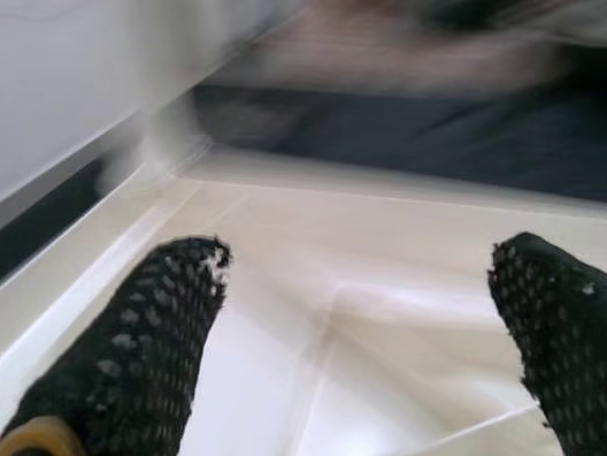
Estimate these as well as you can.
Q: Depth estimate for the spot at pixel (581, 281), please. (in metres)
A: around 0.072 metres
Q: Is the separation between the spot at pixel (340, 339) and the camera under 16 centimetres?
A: no
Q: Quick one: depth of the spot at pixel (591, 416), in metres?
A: around 0.066 metres
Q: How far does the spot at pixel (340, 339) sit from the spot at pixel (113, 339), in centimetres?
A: around 19.0 centimetres
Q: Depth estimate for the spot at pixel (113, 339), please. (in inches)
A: around 2.5 inches
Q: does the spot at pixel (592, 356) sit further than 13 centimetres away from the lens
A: no
